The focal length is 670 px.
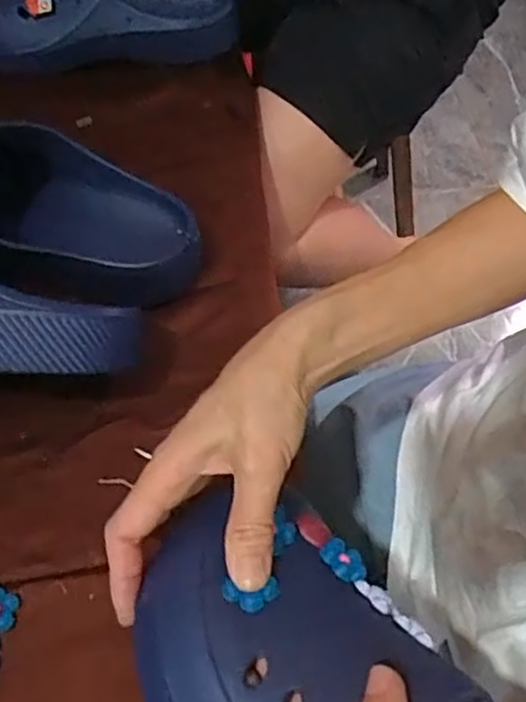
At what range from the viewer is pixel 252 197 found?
58.4 cm

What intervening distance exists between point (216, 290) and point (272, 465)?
0.752 feet

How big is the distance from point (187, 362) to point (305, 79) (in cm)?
40.5

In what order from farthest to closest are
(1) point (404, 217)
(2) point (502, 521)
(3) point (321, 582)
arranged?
(1) point (404, 217), (2) point (502, 521), (3) point (321, 582)

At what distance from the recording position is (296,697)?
0.281m

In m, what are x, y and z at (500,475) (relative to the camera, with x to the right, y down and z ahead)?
(0.155, 0.081, 0.436)

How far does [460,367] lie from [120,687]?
37.6cm

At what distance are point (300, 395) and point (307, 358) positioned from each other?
0.022 m

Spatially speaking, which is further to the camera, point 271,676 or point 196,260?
point 196,260

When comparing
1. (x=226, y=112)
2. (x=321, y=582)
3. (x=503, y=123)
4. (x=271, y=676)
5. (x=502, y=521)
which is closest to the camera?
(x=271, y=676)

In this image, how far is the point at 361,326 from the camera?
0.355 metres

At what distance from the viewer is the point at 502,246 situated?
1.263 feet

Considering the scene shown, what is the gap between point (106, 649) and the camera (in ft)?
1.275

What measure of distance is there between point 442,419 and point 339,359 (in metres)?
0.220

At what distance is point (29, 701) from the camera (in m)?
0.382

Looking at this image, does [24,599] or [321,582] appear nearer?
[321,582]

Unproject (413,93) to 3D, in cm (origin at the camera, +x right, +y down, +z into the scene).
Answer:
(17.4, -29.7, 75.4)

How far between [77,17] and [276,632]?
561 mm

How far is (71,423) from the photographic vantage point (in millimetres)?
460

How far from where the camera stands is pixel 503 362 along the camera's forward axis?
1.843ft

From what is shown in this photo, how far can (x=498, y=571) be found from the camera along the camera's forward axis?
1.325 feet

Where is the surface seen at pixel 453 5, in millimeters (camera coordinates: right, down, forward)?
(208, -378, 707)

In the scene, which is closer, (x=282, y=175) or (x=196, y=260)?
(x=196, y=260)
